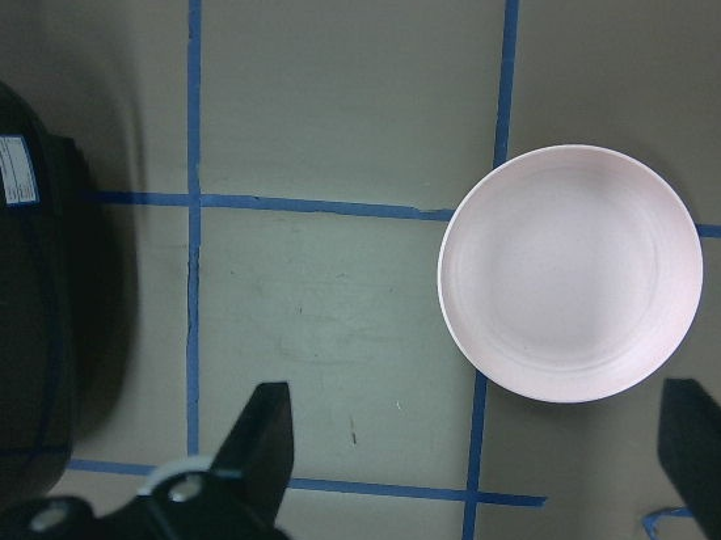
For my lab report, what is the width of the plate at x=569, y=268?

7.6 inches

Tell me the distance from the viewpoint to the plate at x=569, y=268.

18.7 inches

